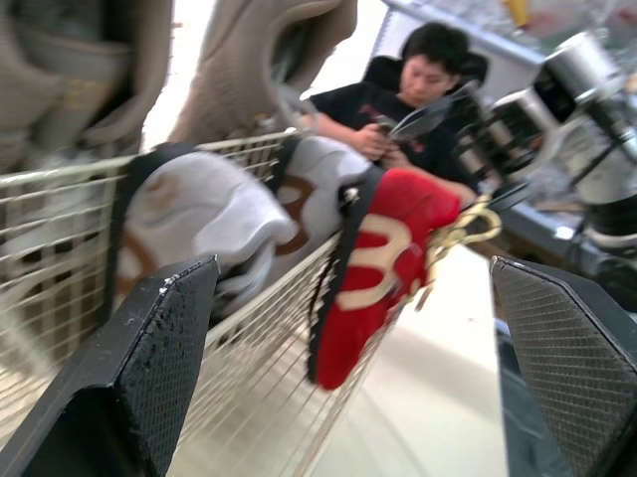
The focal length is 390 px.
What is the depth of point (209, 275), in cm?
9.5
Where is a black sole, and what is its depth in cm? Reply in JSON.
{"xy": [372, 178], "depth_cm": 27.2}
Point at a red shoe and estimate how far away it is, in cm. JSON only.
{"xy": [401, 204], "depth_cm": 26.1}
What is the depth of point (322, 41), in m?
0.242
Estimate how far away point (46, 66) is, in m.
0.134
